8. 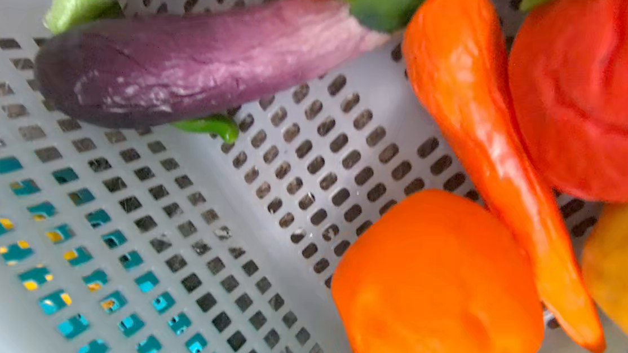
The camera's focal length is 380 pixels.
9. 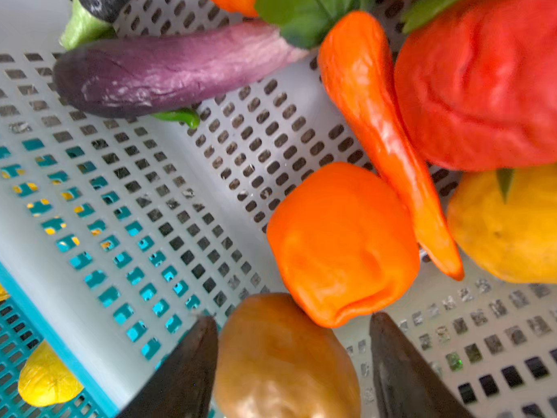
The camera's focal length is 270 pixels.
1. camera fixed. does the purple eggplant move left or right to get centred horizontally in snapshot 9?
right
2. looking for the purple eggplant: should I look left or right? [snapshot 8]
left
